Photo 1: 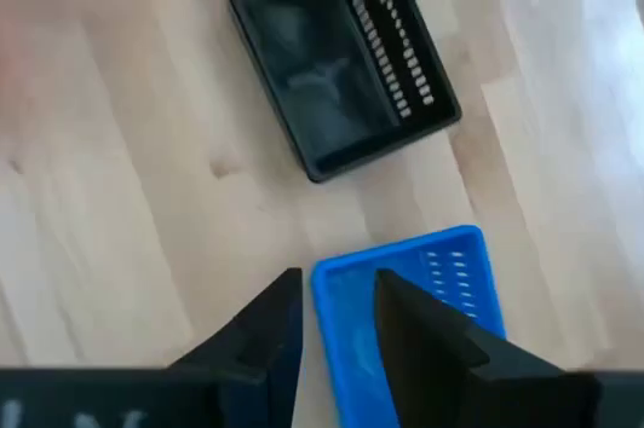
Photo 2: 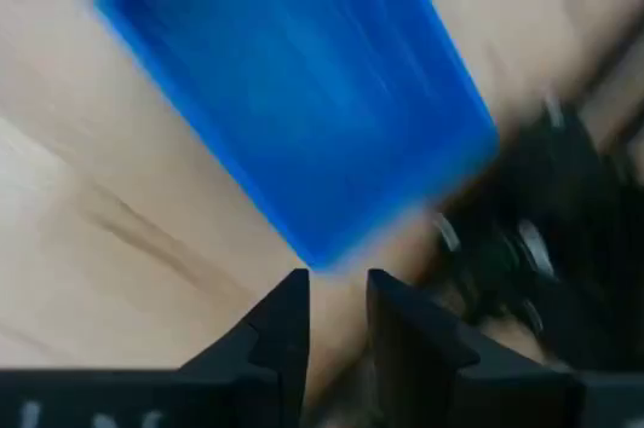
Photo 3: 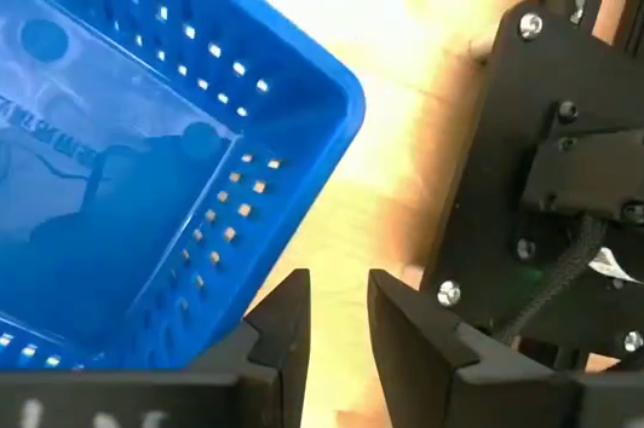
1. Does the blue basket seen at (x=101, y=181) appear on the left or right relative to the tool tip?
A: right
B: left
B
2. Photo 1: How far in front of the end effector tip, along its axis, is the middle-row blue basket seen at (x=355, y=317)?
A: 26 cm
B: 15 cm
B
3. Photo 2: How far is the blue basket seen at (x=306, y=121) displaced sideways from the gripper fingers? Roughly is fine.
Left 1 cm
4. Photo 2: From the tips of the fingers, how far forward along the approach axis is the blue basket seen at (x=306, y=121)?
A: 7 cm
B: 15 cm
B
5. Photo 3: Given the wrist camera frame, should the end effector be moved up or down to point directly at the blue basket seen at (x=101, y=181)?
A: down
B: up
B
